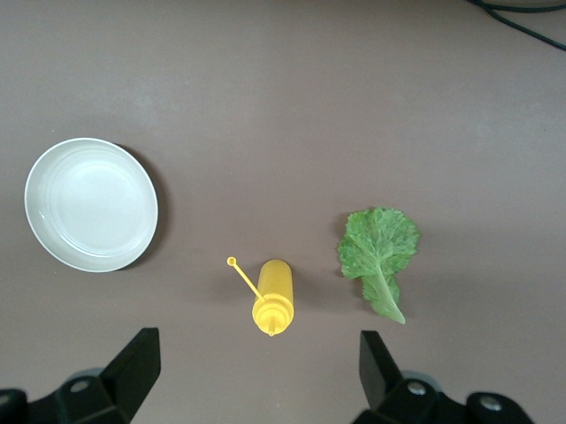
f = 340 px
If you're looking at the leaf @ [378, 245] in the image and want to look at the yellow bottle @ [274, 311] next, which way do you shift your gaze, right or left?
Left
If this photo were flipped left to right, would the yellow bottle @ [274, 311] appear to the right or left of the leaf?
Right
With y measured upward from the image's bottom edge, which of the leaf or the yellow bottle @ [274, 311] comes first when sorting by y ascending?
The yellow bottle
